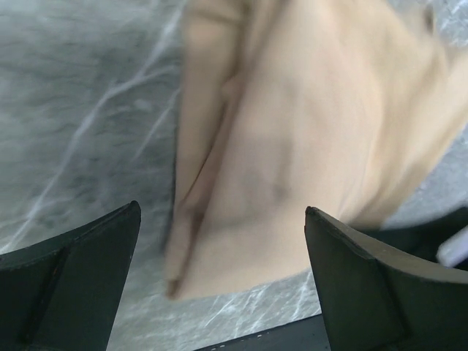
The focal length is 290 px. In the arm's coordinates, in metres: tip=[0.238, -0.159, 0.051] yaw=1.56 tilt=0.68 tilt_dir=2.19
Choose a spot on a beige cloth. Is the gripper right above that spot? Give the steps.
Beige cloth: pixel (325, 105)
Where the gripper would land: (187, 178)
Error right in the image ≈ 0.095 m
Error up in the image ≈ 0.037 m
Image right, in the arm's axes = (cos(yaw), sin(yaw)) = (cos(1.56), sin(1.56)) = (0.011, 1.000)
Image up, in the arm's axes = (-sin(yaw), cos(yaw)) = (-1.000, 0.011)
Move = error right × image right + error up × image up = 0.095 × (0.011, 1.000) + 0.037 × (-1.000, 0.011) = (-0.036, 0.095) m
Goal = tip + move = (0.238, -0.159) + (-0.036, 0.095) = (0.202, -0.064) m
Length of the move = √((-0.036)² + 0.095²) = 0.102 m
Lined up (within 0.02 m)? 0.102 ≥ 0.02, so no
